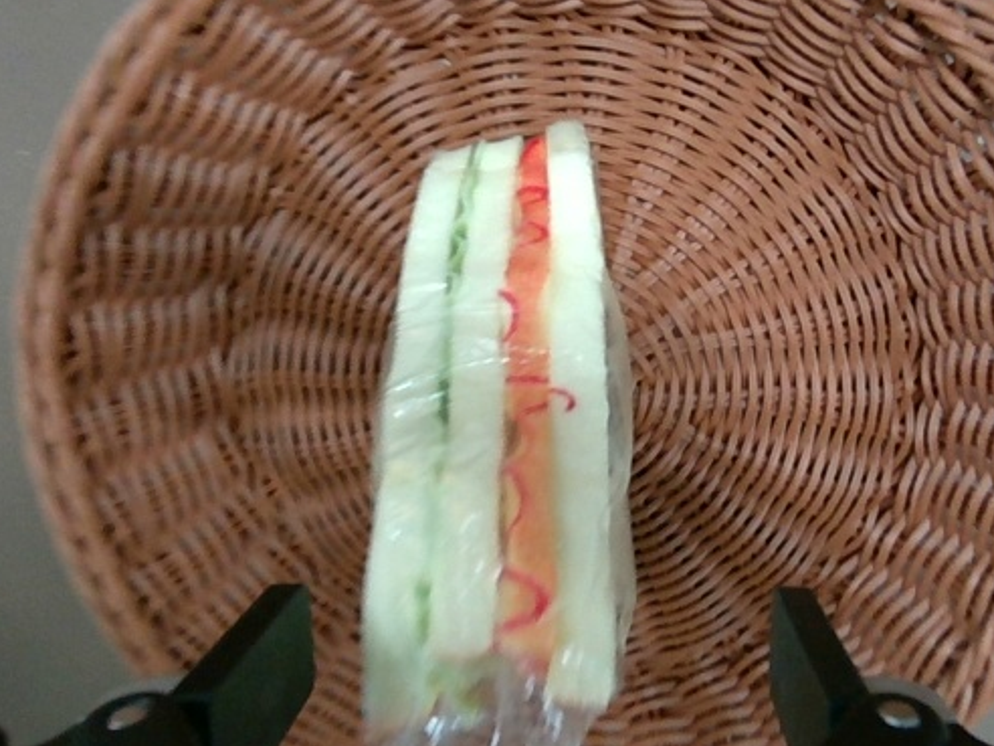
* **jaw tip to the sandwich at pixel <493, 457> distance (cm):** 3.3
